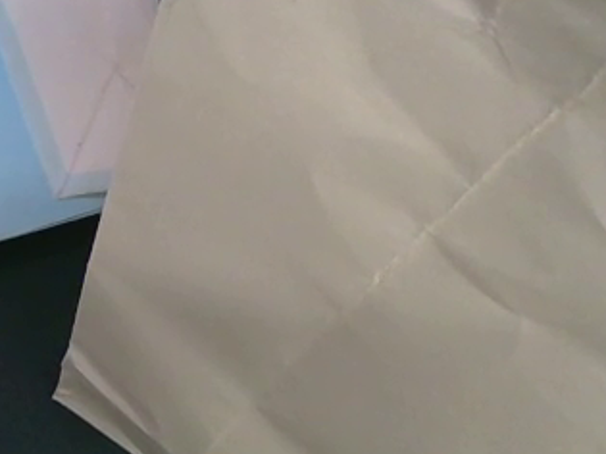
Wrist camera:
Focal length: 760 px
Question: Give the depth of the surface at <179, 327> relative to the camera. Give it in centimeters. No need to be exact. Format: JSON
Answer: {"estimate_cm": 19}

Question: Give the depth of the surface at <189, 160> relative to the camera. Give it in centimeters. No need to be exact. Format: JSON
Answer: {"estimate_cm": 14}

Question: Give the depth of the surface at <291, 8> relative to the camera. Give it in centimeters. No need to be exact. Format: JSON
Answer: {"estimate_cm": 11}

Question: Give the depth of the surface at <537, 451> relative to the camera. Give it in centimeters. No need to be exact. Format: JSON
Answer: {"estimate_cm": 15}

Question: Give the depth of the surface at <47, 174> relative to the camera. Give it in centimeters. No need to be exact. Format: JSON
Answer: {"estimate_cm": 27}

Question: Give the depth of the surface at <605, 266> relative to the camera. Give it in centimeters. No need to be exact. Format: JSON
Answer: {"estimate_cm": 11}

